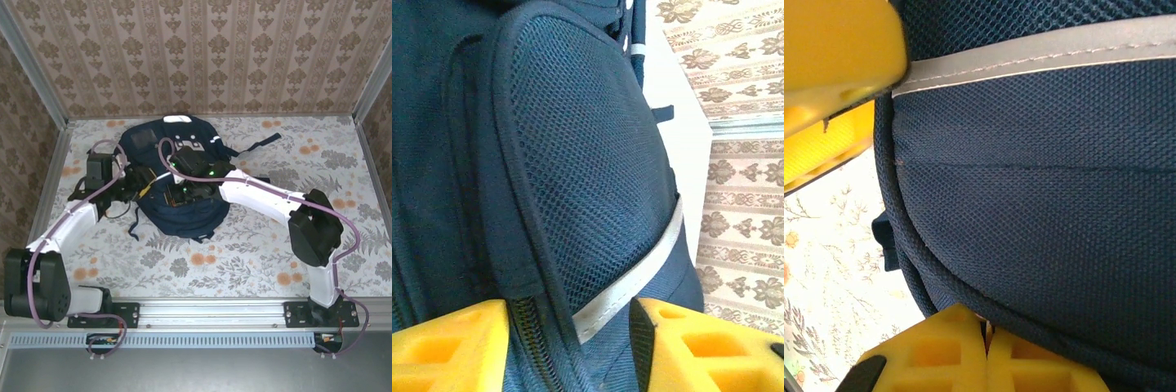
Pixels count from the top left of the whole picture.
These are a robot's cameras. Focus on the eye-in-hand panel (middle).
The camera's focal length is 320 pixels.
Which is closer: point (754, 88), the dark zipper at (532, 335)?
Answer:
dark zipper at (532, 335)
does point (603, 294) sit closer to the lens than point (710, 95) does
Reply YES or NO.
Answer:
YES
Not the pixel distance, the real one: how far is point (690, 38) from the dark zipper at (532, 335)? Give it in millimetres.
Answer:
628
